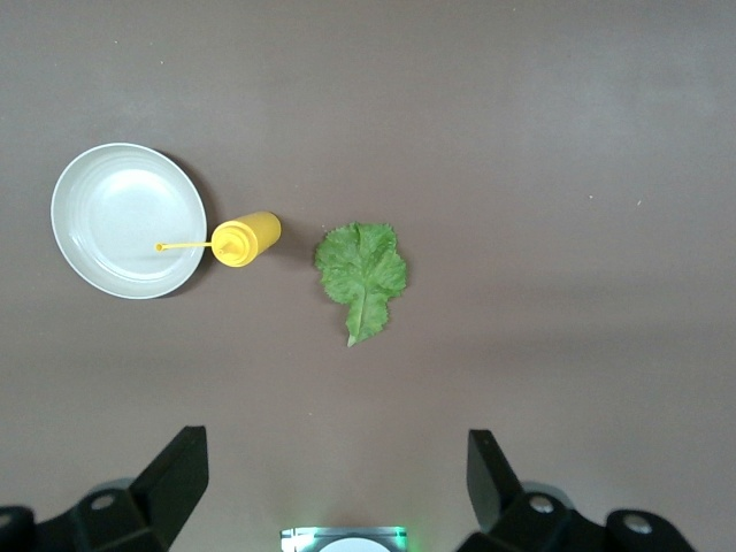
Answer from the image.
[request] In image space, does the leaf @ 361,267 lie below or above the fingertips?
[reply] The leaf @ 361,267 appears above the fingertips in the frame.
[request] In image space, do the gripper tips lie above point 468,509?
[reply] Yes.
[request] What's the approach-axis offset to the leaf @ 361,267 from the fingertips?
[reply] The leaf @ 361,267 lies ahead of the gripper tips, along the gripper axis, by 42.4 cm.
